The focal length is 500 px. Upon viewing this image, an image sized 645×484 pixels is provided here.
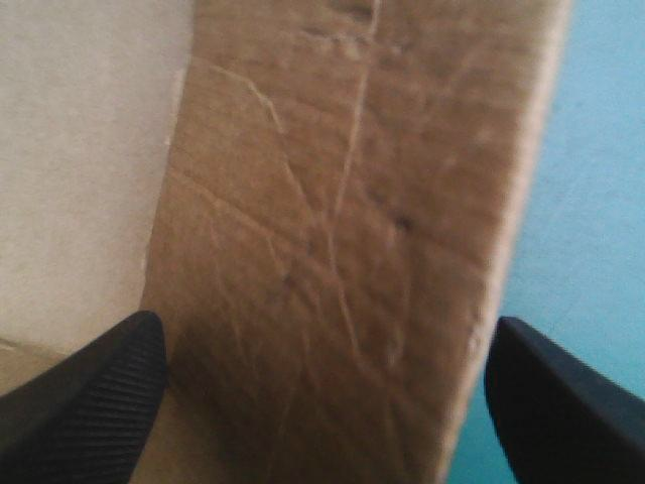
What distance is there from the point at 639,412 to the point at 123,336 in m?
0.09

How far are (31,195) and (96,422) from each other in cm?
12.2

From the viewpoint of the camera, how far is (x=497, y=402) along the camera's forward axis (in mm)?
115

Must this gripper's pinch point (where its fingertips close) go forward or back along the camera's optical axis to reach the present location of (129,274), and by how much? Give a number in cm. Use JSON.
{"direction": "forward", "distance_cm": 6.2}

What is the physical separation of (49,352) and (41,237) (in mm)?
46

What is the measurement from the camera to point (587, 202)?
6.62 inches

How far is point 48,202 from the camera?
18.2 centimetres

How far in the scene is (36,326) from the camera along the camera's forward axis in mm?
191

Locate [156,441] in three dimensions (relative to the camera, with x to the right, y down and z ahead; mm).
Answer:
(-45, 61, 138)

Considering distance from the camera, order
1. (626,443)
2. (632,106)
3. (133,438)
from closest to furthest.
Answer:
(626,443)
(133,438)
(632,106)

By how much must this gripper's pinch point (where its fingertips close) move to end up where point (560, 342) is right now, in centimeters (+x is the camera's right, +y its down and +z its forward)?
(8.3, 1.2, 5.5)

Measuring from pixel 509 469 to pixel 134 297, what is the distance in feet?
0.51

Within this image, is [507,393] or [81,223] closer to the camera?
[507,393]

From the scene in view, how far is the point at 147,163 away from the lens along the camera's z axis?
0.18 meters

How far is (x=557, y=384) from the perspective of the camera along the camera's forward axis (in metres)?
0.09

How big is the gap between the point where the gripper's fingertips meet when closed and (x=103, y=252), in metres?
0.10

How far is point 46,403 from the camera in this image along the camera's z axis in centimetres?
7.8

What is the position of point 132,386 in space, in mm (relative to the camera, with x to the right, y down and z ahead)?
(-39, 34, 103)

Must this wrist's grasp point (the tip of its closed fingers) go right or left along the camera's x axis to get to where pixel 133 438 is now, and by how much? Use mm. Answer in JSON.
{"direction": "left", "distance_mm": 41}

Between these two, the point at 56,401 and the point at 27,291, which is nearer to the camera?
the point at 56,401

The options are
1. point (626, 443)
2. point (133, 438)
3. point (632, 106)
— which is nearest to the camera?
point (626, 443)

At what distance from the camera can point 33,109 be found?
0.577ft

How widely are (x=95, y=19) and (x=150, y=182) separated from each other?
57 millimetres

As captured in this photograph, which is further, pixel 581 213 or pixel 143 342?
pixel 581 213

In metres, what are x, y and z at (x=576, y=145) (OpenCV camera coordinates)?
(0.084, -0.024, 0.165)

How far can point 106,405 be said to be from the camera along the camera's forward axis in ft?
0.30
